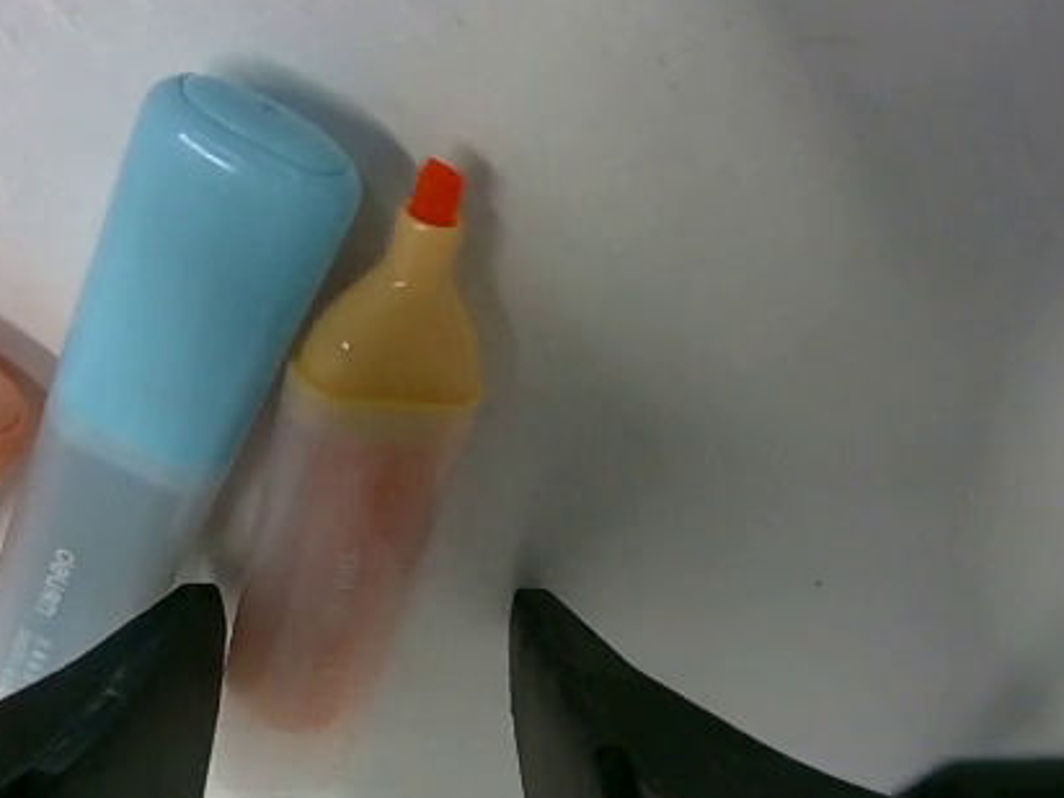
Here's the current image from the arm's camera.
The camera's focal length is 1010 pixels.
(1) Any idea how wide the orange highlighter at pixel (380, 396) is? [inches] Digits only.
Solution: 0.9
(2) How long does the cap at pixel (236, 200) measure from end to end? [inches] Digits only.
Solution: 1.8
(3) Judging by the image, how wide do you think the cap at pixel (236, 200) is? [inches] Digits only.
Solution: 1.0
